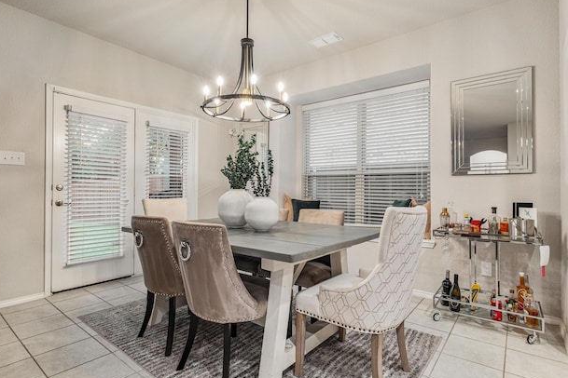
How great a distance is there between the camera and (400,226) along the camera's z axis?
1.47 m

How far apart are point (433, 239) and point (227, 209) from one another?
2119 millimetres

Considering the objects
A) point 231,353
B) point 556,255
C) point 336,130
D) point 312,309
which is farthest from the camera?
point 336,130

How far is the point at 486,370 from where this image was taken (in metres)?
1.84

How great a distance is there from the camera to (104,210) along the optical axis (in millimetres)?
3489

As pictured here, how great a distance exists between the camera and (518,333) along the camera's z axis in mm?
2329

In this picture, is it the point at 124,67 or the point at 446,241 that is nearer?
the point at 446,241

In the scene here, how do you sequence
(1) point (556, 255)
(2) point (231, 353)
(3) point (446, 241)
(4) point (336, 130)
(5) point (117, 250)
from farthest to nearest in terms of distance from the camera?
(4) point (336, 130) > (5) point (117, 250) > (3) point (446, 241) > (1) point (556, 255) > (2) point (231, 353)

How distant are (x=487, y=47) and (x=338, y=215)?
2.05 m

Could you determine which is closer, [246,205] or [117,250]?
[246,205]

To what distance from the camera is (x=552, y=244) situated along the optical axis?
8.04 ft

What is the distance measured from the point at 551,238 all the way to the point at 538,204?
0.29 meters

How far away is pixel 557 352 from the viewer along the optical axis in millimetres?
2036

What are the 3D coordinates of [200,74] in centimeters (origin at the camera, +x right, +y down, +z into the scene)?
(-121, -166, 441)

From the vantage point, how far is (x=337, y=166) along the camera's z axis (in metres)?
4.28

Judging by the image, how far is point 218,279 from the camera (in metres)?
1.54

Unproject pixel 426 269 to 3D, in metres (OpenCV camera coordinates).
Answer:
(1.46, 0.82, 3.13)

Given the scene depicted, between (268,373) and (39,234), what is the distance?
9.16 feet

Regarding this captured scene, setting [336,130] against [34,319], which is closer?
[34,319]

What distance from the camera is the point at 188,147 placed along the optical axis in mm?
4357

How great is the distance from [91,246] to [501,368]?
3.77m

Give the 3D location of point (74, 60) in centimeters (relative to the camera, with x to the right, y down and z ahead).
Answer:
(-224, -137, 326)

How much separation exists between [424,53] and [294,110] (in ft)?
6.58
